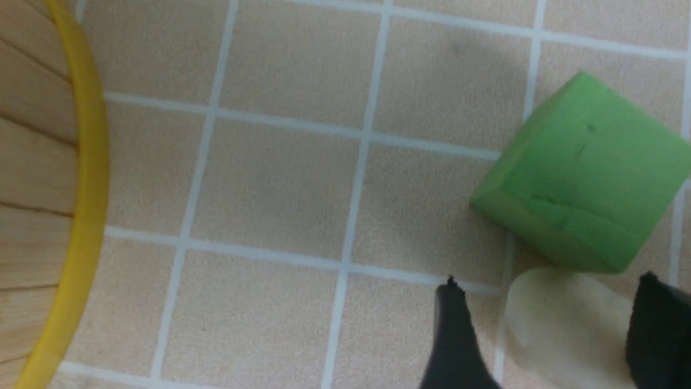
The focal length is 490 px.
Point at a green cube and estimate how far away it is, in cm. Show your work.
Location: (589, 173)
Edges: (537, 250), (636, 107)
Span in the image = √((636 − 537)² + (250 − 107)²) = 174 px
Actual span ≈ 4.4 cm
Distance from the camera = focal length × actual span / span in the image = 490 × 4.4 / 174 = 12.4 cm
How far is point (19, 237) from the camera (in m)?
0.113
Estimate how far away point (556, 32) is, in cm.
15.6
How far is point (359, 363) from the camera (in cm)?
14.2
